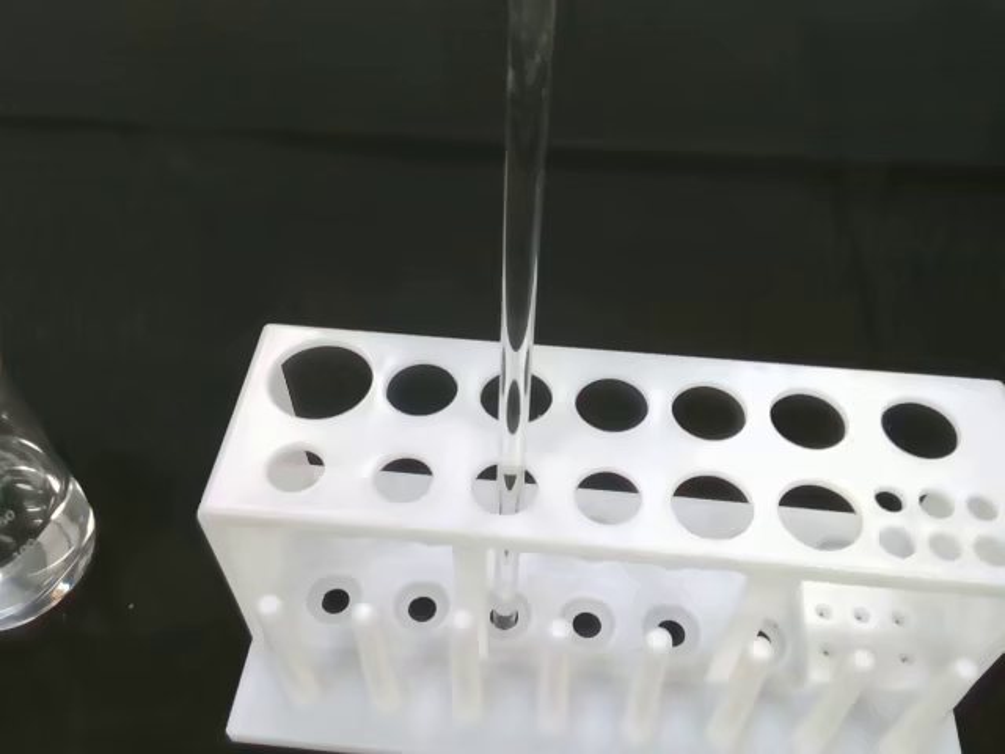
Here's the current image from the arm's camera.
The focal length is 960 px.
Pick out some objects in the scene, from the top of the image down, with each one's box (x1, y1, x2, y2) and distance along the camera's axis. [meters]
- clear glass rod: [493, 0, 556, 628]; 0.169 m
- white plastic test tube rack: [199, 327, 1005, 754]; 0.251 m
- clear glass flask: [0, 358, 94, 631]; 0.319 m

